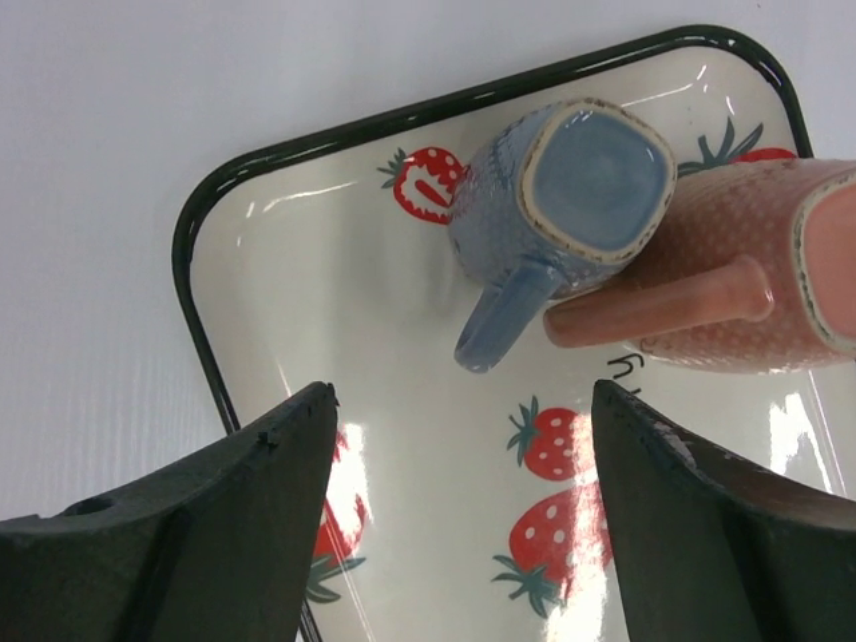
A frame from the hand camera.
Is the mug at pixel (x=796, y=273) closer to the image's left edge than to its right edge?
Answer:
No.
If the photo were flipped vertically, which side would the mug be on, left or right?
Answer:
Right.
